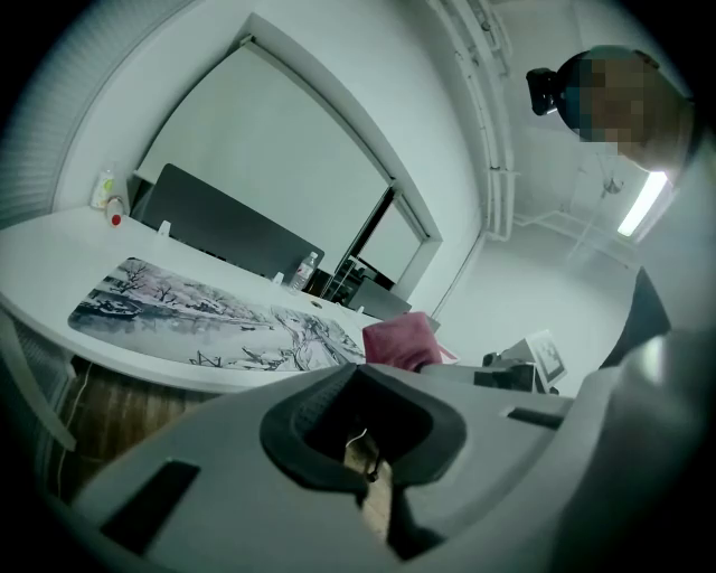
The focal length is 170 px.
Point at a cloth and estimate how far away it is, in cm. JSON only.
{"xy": [404, 343], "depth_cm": 16.7}
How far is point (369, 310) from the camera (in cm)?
129.5
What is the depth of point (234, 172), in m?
0.609
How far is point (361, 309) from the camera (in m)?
1.229
